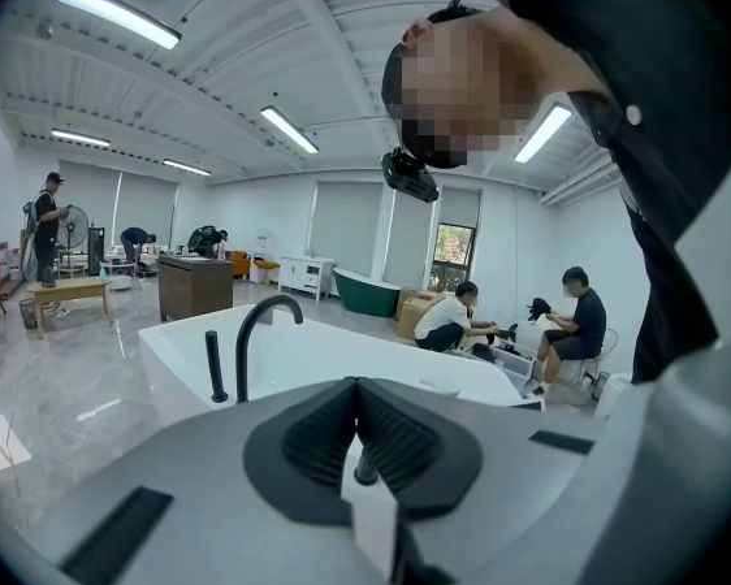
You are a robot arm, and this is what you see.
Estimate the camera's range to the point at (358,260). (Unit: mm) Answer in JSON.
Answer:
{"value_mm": 4033}
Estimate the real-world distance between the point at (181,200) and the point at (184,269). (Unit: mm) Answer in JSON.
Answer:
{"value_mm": 5061}
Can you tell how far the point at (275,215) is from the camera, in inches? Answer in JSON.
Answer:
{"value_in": 167.1}
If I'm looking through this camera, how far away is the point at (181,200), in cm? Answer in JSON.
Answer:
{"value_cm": 393.5}
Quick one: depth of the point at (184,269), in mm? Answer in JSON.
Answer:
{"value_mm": 1342}
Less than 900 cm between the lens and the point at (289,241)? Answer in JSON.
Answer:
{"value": true}
